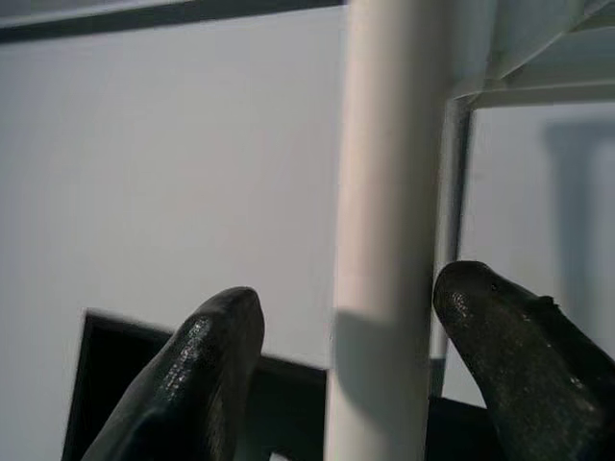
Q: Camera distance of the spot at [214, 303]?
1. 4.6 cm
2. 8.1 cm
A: 2
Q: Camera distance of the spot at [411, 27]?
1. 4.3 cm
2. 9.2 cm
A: 2
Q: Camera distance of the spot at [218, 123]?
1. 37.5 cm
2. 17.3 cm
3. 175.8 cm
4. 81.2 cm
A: 4
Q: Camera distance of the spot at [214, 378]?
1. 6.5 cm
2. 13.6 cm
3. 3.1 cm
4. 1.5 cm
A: 1
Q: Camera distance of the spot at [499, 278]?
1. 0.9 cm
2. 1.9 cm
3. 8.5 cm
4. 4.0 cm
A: 3
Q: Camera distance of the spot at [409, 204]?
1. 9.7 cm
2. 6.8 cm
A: 1
